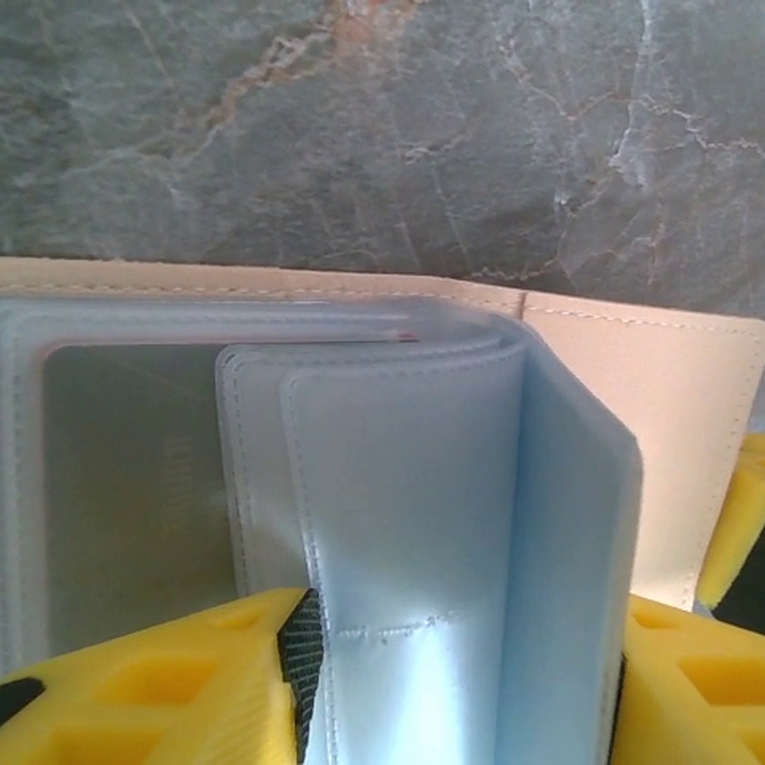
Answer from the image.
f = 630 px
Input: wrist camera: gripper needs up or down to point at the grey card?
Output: up
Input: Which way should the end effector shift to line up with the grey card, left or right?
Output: left
